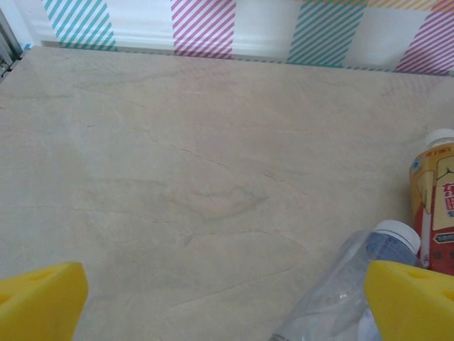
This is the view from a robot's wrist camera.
the orange-labelled bottle at (436, 206) offset from the gripper tips along pointing direction = 11.1 centimeters
the orange-labelled bottle at (436, 206) left or right of hand = Right
